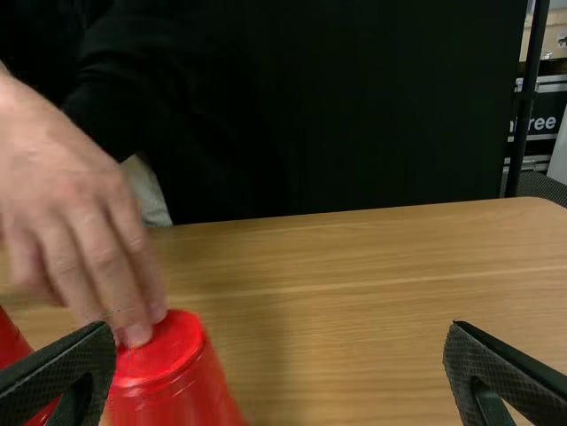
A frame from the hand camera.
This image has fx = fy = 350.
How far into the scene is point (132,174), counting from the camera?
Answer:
Estimated at 64.1 cm.
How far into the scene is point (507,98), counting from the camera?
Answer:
Estimated at 87.6 cm.
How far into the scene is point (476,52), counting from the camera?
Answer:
Estimated at 82.4 cm.
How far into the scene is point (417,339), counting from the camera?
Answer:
Estimated at 33.6 cm.
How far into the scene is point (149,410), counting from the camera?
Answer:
Estimated at 18.3 cm.
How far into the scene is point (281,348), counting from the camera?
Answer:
Estimated at 34.3 cm.
